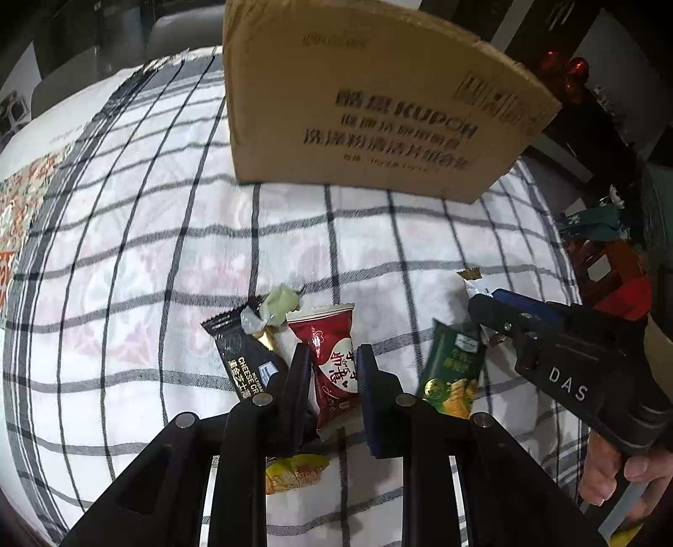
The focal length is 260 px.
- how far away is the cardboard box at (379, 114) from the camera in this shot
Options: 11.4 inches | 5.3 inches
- 5.3 inches
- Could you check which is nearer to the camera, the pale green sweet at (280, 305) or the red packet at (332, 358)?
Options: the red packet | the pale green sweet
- the red packet
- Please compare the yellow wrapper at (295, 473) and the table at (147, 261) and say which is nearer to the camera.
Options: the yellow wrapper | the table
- the yellow wrapper
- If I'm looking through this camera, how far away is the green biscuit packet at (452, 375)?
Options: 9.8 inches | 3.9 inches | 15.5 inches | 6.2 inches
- 6.2 inches
